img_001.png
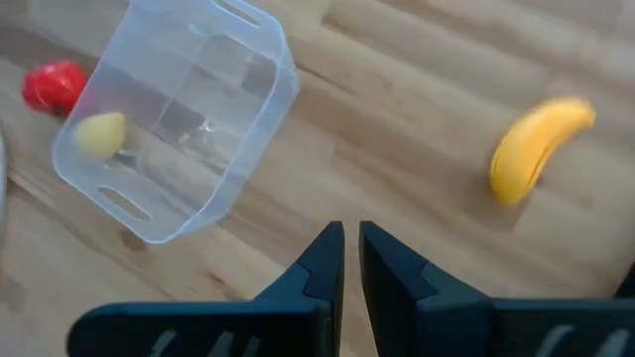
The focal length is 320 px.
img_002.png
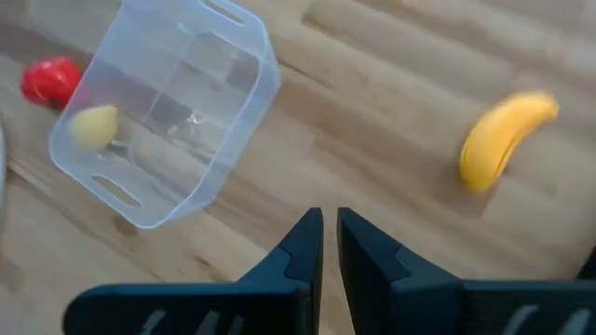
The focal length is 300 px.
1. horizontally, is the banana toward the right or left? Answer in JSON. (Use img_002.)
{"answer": "right"}
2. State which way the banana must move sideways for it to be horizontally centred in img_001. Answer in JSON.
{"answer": "left"}
